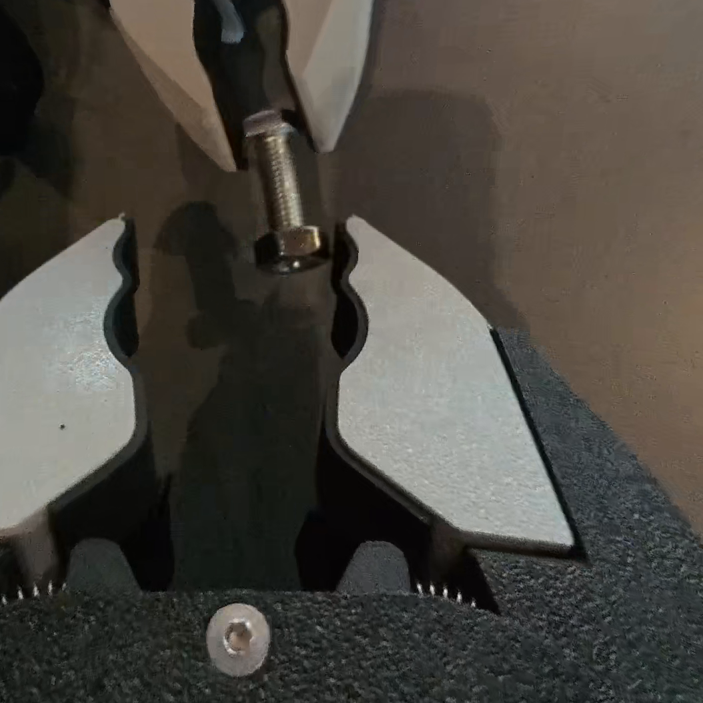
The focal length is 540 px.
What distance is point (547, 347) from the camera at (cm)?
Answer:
Approximately 16.3 cm.
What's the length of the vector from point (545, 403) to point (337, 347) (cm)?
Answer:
Approximately 4.0 cm.
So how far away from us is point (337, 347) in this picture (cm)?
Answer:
Approximately 11.1 cm.
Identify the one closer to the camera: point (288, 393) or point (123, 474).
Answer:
Point (123, 474).
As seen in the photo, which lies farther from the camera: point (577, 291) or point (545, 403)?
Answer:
Point (577, 291).
